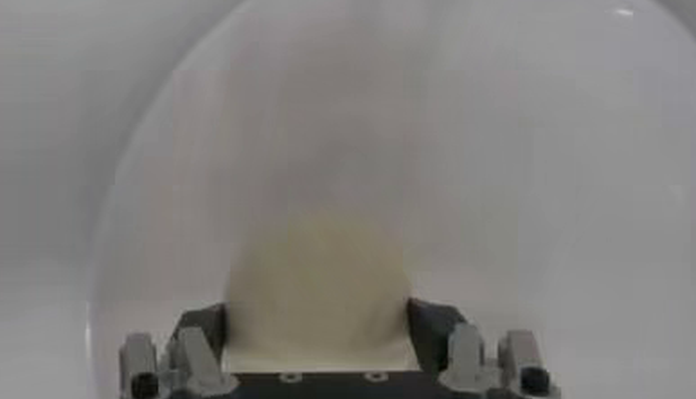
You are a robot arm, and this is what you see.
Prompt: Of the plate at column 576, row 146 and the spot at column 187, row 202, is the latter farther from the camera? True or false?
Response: false

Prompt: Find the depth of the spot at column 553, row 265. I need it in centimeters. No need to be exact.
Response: roughly 28 centimeters

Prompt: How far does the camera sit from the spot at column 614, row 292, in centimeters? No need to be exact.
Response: roughly 29 centimeters

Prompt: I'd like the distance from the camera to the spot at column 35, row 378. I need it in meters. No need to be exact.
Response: roughly 0.23 meters

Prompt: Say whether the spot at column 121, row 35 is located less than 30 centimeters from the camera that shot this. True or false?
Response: true

